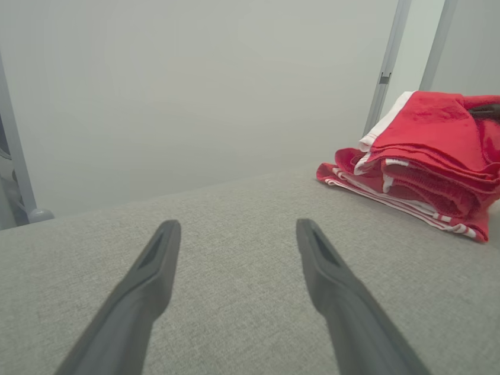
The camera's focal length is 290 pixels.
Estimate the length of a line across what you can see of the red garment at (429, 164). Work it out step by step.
Physical size ~ 14.4 cm
Opposite edges: (410, 213), (457, 94)
Apparent size = sqrt((457 - 410)**2 + (213 - 94)**2) = 128 px
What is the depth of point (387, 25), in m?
0.86
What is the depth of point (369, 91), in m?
0.94
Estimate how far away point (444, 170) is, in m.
0.28
